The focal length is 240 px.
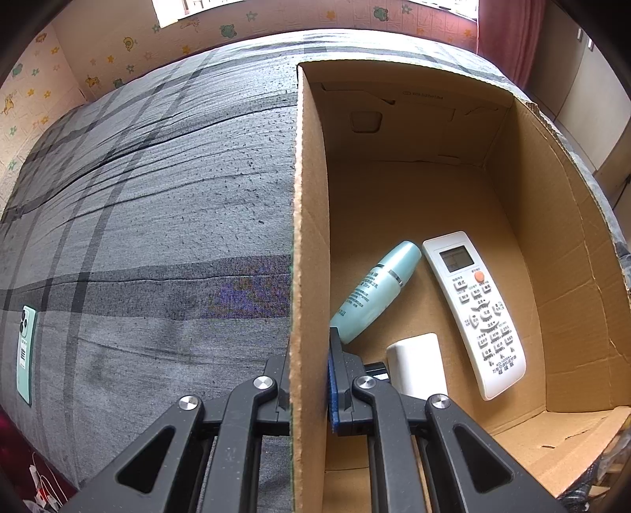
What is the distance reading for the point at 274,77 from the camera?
354 millimetres

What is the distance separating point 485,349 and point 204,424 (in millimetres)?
172

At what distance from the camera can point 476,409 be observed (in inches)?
5.35

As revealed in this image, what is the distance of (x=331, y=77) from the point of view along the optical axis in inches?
5.91

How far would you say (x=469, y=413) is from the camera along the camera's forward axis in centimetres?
13.6

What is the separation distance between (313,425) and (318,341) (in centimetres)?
3.0

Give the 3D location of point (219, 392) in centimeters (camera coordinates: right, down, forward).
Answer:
(-6.9, 8.9, 15.7)

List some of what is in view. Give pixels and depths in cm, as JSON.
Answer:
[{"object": "remote", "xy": [475, 311], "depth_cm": 14.7}, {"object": "white block", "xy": [418, 365], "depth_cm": 12.1}, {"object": "bottle", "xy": [375, 290], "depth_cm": 15.5}]

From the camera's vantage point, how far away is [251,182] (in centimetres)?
23.9

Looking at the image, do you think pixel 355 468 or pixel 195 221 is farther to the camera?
pixel 195 221

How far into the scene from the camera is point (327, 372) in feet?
0.300

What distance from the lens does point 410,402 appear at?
72mm

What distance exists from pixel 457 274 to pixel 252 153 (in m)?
0.251

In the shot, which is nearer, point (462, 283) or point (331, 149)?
point (462, 283)

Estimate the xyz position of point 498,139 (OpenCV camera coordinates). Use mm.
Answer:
(208, -148, 179)

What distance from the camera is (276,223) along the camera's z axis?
21.4 centimetres

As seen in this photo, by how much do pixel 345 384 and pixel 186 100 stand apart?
0.568m
